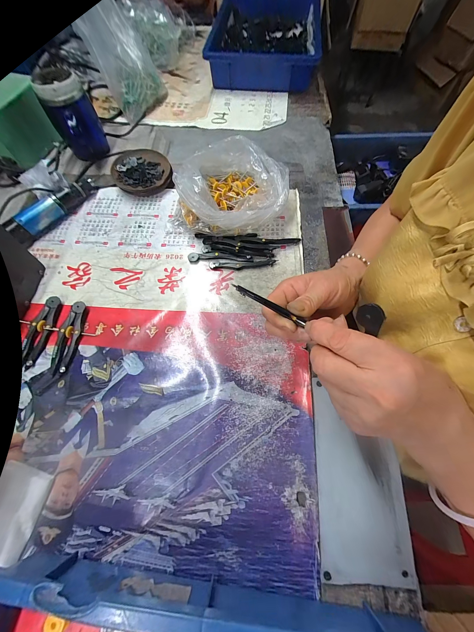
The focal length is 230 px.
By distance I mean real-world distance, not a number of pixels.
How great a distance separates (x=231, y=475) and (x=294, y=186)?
51.2 centimetres

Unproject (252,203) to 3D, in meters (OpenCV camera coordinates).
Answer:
(0.025, -0.187, 0.386)

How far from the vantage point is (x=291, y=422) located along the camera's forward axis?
0.300m

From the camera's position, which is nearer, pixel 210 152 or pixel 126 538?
pixel 126 538

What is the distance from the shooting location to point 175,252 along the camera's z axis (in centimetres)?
41.5

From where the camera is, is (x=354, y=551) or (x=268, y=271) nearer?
(x=354, y=551)

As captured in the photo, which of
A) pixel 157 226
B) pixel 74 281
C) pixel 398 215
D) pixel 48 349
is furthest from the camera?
pixel 157 226

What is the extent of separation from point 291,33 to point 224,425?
3.684 feet

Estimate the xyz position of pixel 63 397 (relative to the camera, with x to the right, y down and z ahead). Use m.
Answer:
(-0.239, 0.112, 0.318)

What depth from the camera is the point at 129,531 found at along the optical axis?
0.860 ft

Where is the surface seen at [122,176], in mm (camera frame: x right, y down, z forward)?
(-228, -277, 461)

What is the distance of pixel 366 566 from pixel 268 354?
0.787 feet

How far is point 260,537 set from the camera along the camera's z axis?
0.841 ft

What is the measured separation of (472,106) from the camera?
19.6 centimetres

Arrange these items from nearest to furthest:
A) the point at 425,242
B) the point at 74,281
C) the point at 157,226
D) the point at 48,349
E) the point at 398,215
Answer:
the point at 425,242
the point at 398,215
the point at 48,349
the point at 74,281
the point at 157,226

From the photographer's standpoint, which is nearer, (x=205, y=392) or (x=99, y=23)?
(x=205, y=392)

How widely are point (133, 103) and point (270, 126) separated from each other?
0.325 m

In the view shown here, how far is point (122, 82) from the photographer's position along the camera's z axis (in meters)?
0.530

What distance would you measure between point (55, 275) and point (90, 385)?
0.215 metres

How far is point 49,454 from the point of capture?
29.4 cm

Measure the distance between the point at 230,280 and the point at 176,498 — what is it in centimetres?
30.6

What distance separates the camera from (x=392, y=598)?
233 millimetres

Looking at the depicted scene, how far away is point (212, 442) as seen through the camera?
295mm
